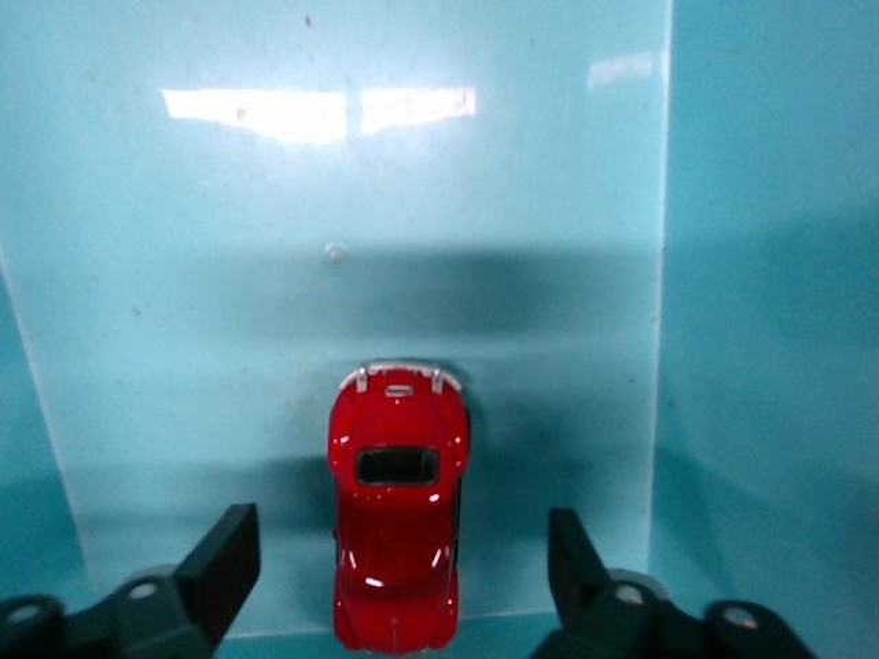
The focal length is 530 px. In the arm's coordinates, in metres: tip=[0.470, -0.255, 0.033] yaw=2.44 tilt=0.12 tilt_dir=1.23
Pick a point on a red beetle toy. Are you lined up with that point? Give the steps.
Red beetle toy: pixel (398, 449)
Spot straight below the gripper: (407, 521)
Offset right in the image ≈ -0.001 m
Offset up in the image ≈ 0.025 m
Image right, in the arm's axes = (cos(yaw), sin(yaw)) = (cos(2.44), sin(2.44)) = (-0.764, 0.645)
Image up, in the arm's axes = (-sin(yaw), cos(yaw)) = (-0.645, -0.764)
Move = offset right · image right + offset up · image up = -0.001 · (-0.764, 0.645) + 0.025 · (-0.645, -0.764) = (-0.015, -0.020) m
Goal = tip + move = (0.470, -0.255) + (-0.015, -0.020) = (0.455, -0.275) m
Length of the move = √((-0.015)² + (-0.020)²) = 0.025 m
Lined up (within 0.02 m)? 0.025 ≥ 0.02, so no
